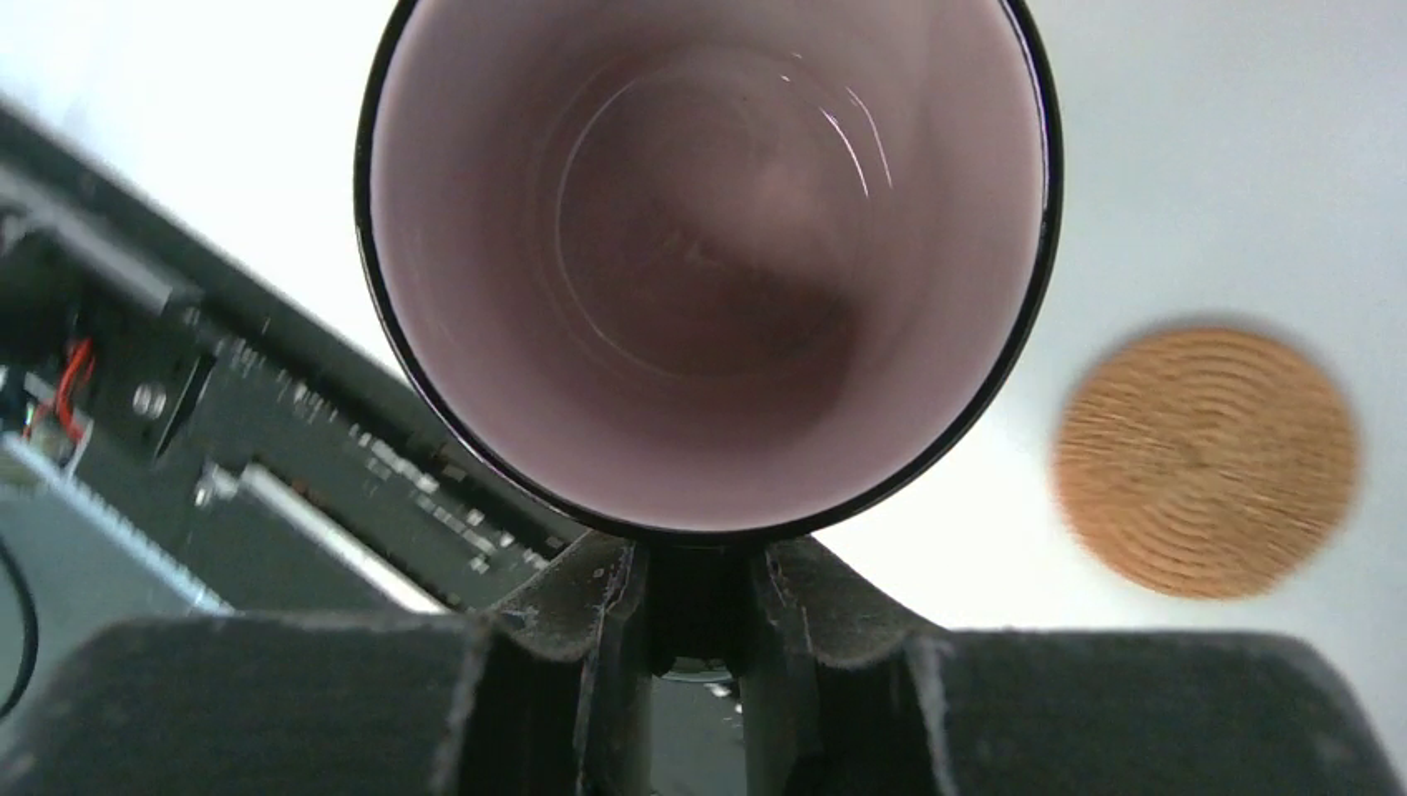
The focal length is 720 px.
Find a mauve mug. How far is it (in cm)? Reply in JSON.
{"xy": [710, 198], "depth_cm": 13.6}
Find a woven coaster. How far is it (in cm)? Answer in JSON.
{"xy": [1208, 446], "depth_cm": 25.7}
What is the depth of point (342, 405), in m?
0.347
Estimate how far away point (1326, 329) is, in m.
0.251
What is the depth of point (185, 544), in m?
0.364
